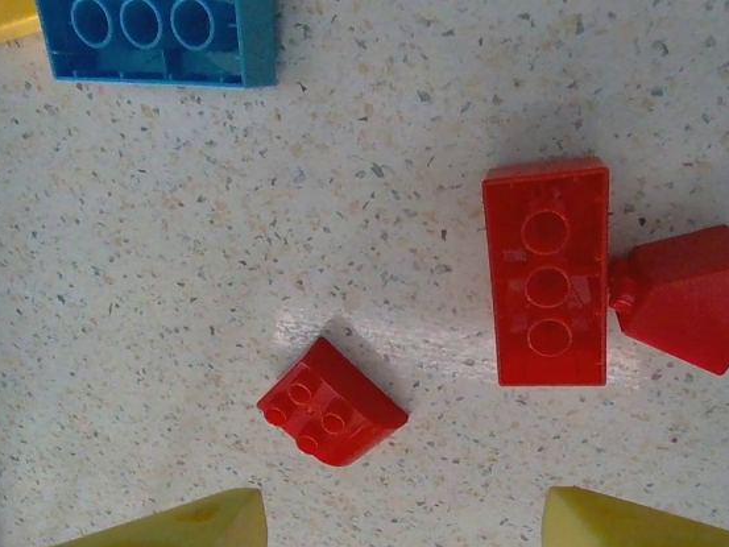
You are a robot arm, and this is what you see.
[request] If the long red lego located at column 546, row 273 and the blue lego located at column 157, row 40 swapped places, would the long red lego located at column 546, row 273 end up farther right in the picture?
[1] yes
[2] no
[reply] [2]
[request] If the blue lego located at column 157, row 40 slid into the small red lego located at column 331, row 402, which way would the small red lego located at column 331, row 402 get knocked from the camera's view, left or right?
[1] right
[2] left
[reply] [1]
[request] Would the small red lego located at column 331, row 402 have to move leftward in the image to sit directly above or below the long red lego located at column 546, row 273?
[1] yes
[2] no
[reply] [2]
